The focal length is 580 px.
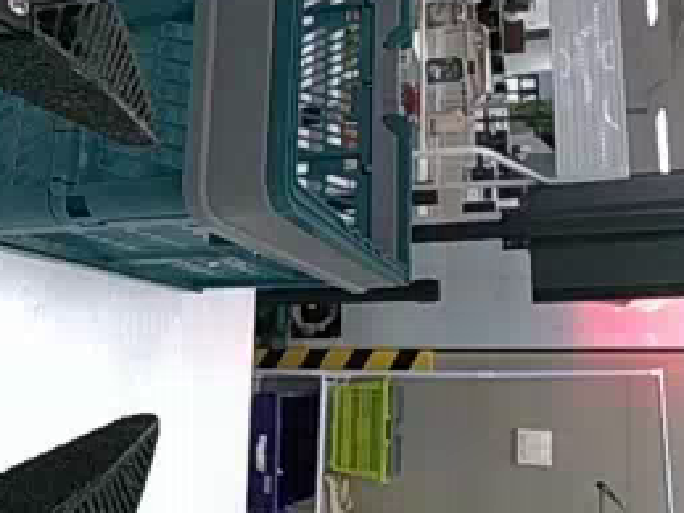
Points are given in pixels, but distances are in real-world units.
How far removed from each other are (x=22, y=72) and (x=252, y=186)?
13.8 cm

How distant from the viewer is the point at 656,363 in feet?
6.44

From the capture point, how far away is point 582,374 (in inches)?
73.02

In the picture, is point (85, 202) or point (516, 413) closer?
point (85, 202)

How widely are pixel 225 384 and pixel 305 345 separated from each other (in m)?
1.75

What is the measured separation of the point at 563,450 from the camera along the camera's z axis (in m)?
1.99

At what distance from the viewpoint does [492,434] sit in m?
2.08

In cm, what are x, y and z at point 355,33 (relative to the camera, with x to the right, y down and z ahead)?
(1.6, -24.7, 64.5)

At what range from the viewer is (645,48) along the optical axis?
6195 mm

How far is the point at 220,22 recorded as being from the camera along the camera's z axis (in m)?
0.32

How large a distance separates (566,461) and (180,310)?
1.79 meters

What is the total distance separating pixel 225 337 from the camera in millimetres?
712

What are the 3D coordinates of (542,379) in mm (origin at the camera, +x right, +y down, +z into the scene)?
(747, 457, 2068)

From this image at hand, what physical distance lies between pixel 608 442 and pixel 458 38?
145.2 centimetres

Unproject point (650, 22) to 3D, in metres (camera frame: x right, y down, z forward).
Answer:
(3.289, -2.489, 5.943)

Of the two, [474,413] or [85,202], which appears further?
[474,413]

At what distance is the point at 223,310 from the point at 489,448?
65.48 inches

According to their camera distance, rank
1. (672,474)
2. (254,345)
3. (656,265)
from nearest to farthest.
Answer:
(656,265) < (672,474) < (254,345)

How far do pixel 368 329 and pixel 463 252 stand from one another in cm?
50.3

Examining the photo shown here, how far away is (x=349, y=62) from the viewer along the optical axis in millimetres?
629

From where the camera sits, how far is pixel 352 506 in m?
2.20

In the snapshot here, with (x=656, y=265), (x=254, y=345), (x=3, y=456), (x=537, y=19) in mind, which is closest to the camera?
(x=3, y=456)

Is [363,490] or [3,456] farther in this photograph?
[363,490]
